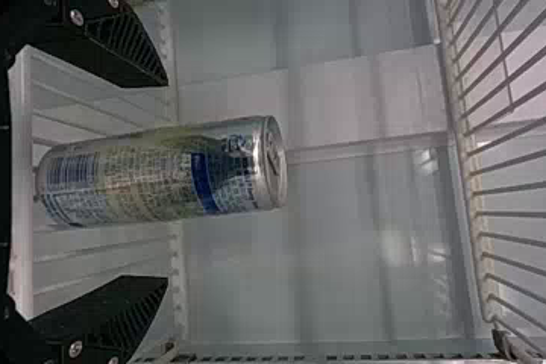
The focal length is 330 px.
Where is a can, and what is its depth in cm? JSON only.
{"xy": [178, 172], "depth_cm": 16.5}
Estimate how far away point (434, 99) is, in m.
0.302
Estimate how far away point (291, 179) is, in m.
0.326
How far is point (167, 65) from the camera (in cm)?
35.1
